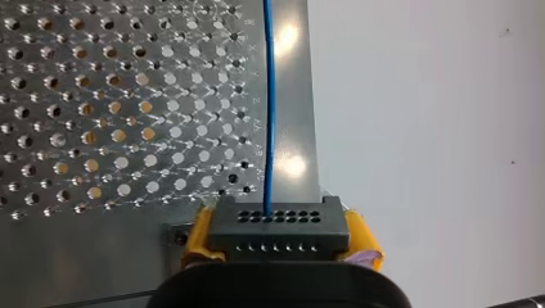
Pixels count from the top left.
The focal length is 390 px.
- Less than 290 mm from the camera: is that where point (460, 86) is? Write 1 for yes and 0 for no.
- 0
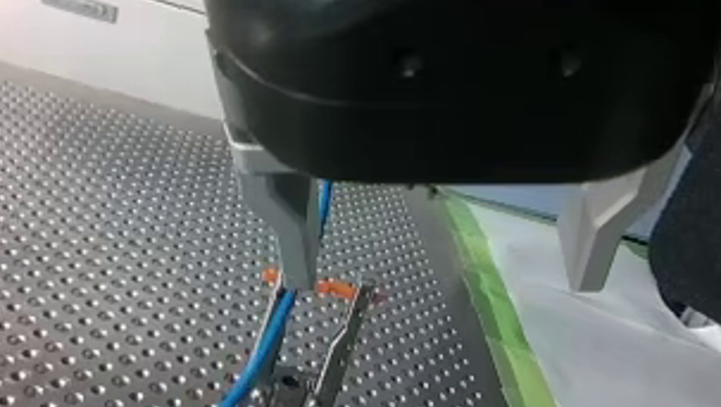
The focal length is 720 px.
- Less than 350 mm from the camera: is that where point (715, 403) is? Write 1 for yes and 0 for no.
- 0
